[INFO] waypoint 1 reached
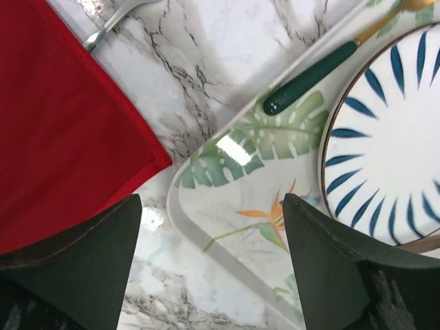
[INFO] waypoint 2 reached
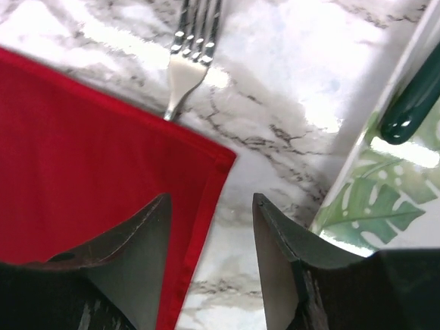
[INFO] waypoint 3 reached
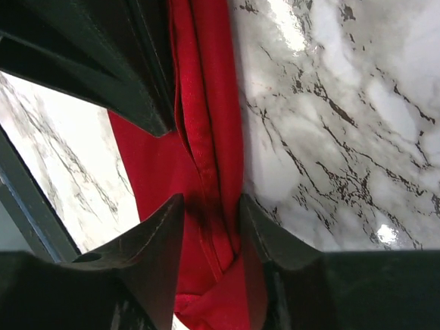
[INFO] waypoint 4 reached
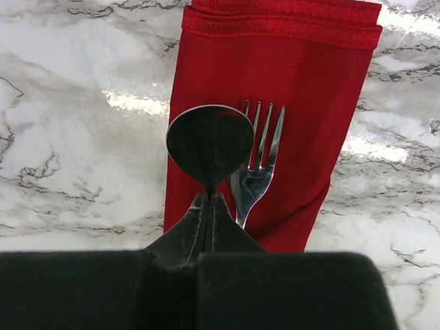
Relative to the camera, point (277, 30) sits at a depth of 11 cm.
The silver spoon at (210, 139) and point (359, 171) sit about 8 cm from each other.
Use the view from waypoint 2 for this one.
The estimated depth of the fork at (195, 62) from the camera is 16 cm.
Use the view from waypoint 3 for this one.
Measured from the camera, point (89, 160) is 23 cm away.
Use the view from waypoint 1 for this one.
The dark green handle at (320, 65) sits 22 cm from the camera.
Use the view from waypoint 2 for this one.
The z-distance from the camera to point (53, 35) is 17 cm.
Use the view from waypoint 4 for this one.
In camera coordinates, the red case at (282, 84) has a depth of 13 cm.
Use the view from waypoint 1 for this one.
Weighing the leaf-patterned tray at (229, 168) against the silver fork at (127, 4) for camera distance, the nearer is the silver fork.
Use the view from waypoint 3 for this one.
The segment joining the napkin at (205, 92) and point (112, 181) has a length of 13 cm.
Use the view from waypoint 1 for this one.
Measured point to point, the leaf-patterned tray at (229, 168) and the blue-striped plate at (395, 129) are 15 cm apart.
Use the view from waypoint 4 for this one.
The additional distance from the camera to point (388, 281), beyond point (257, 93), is 6 cm.
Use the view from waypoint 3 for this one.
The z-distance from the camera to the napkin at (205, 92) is 13 cm.
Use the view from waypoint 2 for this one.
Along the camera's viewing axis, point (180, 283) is 20 cm out.
